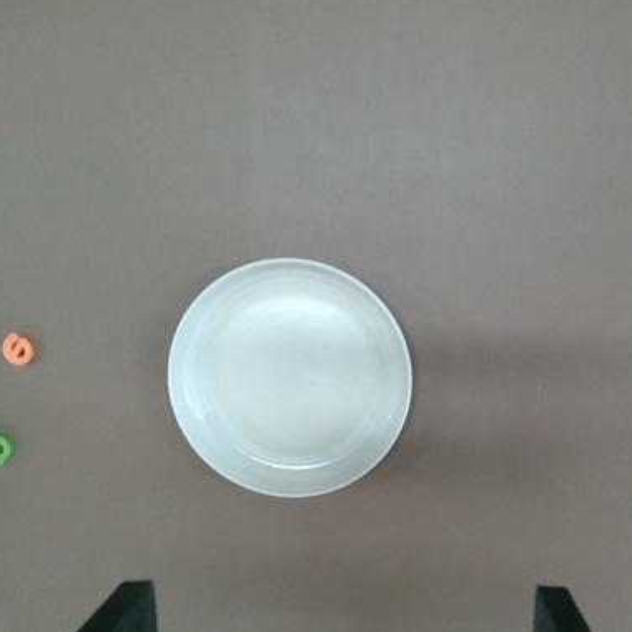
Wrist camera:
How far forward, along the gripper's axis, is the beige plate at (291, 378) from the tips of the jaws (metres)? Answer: 0.382 m more.
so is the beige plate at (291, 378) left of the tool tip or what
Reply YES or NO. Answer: YES
